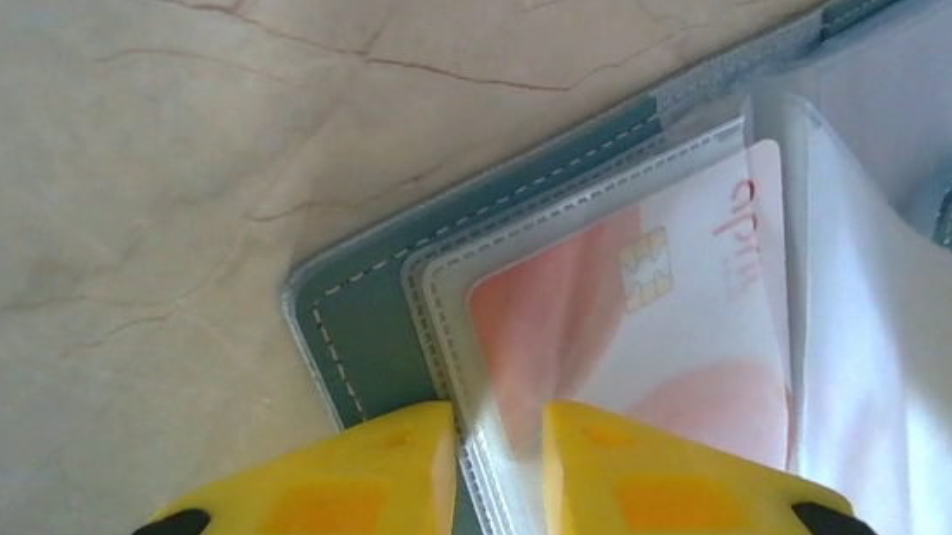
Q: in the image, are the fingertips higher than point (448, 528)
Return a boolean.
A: True
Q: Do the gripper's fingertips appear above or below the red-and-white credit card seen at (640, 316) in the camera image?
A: Below
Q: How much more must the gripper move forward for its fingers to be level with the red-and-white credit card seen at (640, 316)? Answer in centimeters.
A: 1.8 centimeters
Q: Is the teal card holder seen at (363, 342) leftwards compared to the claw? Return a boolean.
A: True
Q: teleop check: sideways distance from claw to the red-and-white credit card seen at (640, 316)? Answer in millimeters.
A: Right: 22 millimeters
